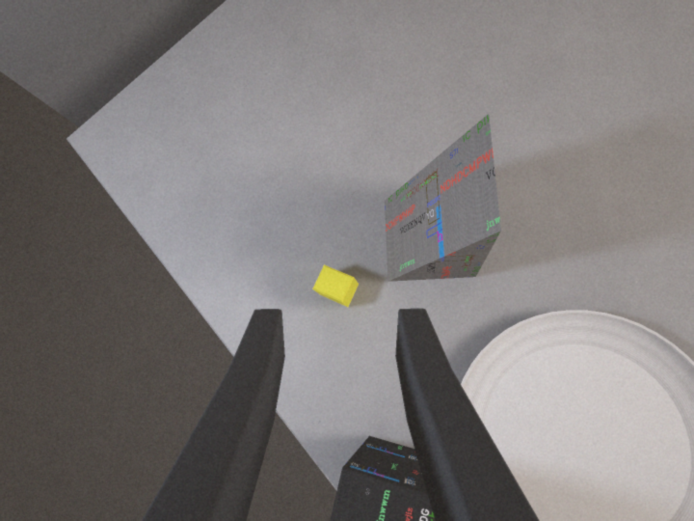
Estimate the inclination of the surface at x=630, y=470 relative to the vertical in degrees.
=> 90
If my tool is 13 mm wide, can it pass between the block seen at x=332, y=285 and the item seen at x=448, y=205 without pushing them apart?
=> yes
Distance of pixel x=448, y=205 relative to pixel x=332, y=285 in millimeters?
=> 126
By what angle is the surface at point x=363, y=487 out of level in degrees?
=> 0
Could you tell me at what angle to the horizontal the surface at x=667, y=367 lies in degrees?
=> 20
